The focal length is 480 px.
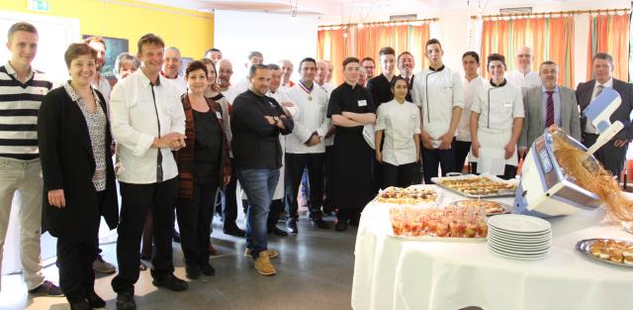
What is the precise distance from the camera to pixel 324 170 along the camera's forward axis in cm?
475

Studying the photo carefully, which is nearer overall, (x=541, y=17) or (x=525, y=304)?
(x=525, y=304)

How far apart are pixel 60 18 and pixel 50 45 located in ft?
1.15

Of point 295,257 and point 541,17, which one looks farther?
point 541,17

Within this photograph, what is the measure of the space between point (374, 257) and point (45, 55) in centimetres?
553

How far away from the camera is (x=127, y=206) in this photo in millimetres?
2734

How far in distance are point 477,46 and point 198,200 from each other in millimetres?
6022

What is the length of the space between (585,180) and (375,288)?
39.1 inches

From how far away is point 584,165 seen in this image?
212 cm

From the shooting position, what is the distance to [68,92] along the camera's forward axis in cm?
253

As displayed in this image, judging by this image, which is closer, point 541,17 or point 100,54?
point 100,54

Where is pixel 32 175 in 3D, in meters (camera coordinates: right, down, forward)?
(-1.66, 0.12, 2.83)

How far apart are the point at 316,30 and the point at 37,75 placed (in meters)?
5.94

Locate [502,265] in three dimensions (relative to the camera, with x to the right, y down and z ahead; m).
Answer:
(0.62, 0.37, 1.60)

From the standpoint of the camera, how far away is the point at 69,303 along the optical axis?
2.72 meters

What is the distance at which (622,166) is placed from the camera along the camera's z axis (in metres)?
4.61

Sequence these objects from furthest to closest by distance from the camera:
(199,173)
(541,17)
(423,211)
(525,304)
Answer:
(541,17) > (199,173) > (423,211) > (525,304)

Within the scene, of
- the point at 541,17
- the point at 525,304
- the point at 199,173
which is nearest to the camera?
the point at 525,304

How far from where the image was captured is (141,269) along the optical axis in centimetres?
344

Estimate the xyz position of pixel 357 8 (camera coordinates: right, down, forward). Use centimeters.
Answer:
(74, -263, 870)

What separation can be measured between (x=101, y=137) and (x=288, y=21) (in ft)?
19.1

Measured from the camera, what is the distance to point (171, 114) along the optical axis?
9.33 feet

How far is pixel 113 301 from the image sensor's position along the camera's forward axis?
2926mm
